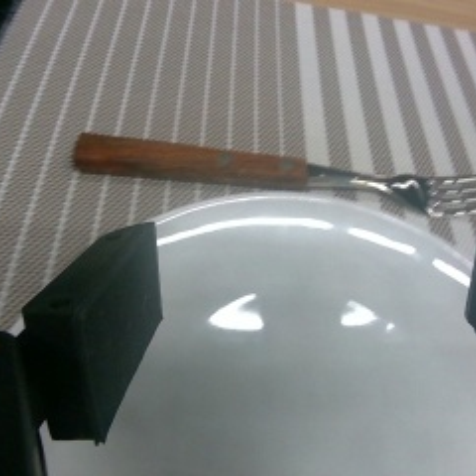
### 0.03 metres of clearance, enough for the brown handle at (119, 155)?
Yes

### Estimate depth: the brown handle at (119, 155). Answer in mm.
180 millimetres

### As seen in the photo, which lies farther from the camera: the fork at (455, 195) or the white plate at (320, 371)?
The fork

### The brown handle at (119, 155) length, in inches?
3.9 inches

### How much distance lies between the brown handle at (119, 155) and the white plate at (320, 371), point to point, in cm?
11.8 centimetres

